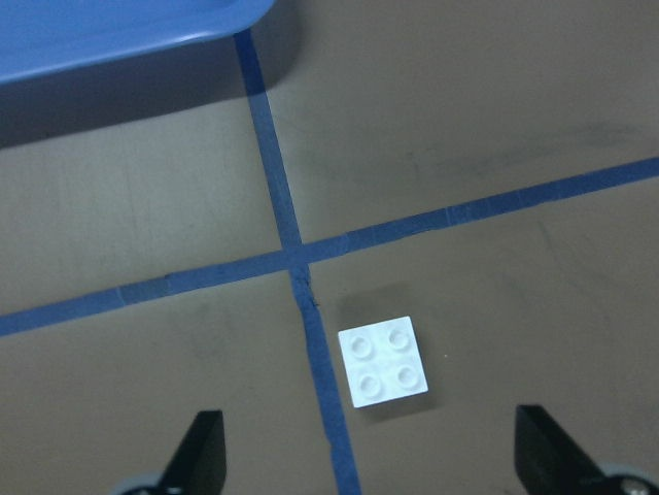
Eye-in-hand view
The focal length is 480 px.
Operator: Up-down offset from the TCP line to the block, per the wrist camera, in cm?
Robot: 0.3 cm up
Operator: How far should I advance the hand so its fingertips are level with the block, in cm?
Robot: ~4.3 cm
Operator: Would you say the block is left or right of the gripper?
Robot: Right
